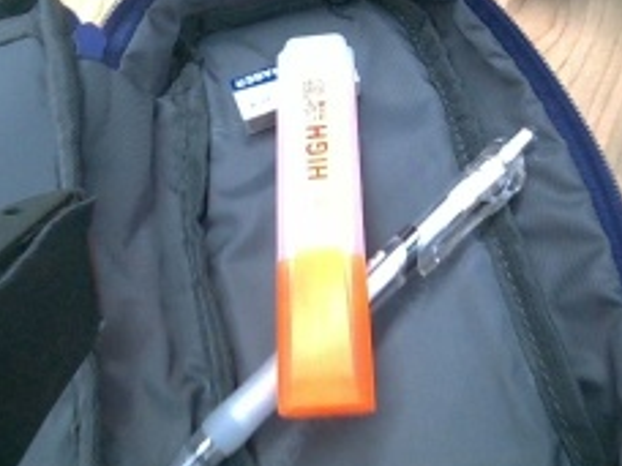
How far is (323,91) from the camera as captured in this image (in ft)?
0.585

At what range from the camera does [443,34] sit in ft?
0.679

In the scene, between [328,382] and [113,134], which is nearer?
[328,382]

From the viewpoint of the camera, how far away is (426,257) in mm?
179

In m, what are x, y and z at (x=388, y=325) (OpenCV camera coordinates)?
(0.024, 0.028, 0.181)

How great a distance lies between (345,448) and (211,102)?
127 millimetres

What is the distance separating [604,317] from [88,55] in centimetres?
17.6

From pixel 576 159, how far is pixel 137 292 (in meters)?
0.138

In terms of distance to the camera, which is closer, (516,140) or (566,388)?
(566,388)

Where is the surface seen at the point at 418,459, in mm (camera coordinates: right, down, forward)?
(30, 63, 165)

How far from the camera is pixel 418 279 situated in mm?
185

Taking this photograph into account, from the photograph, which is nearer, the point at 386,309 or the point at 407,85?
the point at 386,309

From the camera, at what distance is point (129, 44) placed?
0.203m

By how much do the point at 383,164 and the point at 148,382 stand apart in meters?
0.100

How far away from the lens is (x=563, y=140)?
181mm

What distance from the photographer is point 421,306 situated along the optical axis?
18.2cm

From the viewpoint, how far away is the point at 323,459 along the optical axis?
168 millimetres
